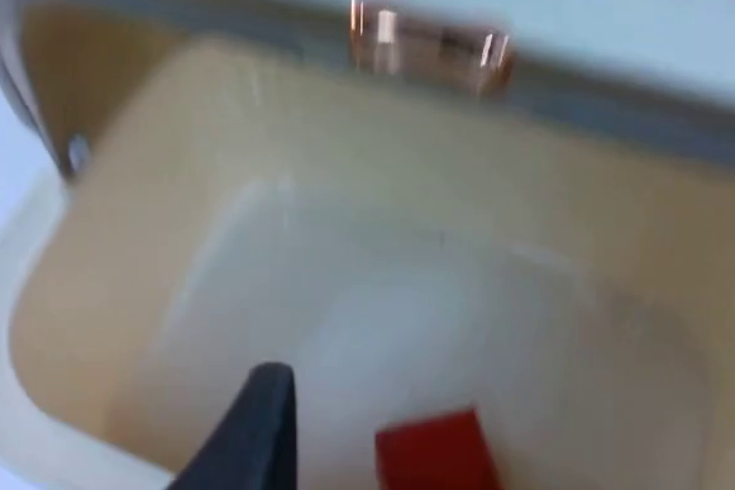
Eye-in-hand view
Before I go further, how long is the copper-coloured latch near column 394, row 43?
The span of the copper-coloured latch near column 394, row 43 along its longest direction is 4.6 cm.
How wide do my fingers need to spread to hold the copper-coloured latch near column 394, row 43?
For the copper-coloured latch near column 394, row 43, the width is 1.5 cm.
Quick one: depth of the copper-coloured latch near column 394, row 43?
Looking through the camera, the copper-coloured latch near column 394, row 43 is about 21.7 cm away.
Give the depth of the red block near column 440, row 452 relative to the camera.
The red block near column 440, row 452 appears at a camera distance of 37.6 cm.
